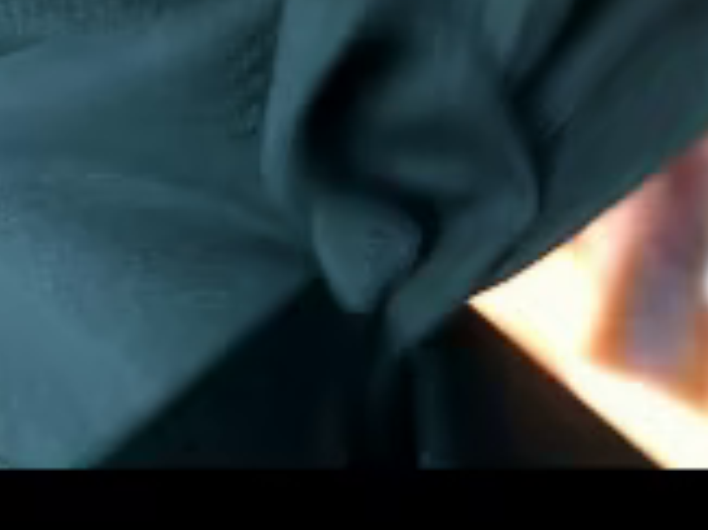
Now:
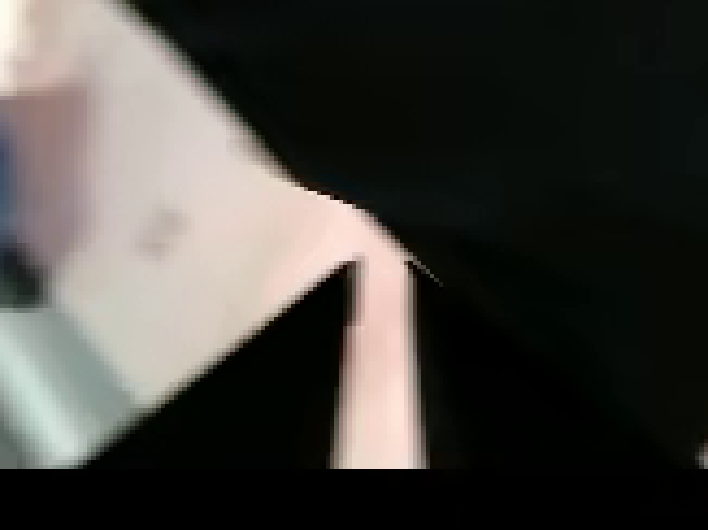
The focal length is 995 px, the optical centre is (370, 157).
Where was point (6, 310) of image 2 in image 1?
out of view
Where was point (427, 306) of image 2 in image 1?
on the gripper
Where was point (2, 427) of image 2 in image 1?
out of view
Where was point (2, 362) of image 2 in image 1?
out of view
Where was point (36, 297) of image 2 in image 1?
out of view
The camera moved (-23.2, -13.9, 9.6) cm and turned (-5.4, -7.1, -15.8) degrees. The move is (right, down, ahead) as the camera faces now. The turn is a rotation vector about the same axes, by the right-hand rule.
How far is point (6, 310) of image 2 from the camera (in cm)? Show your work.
Match in image 1: out of view, so can't triangulate
Estimated depth: about 71.6 cm
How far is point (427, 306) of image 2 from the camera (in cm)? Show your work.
Match in image 1: it moves with the camera, so can't triangulate
Estimated depth: about 14.7 cm
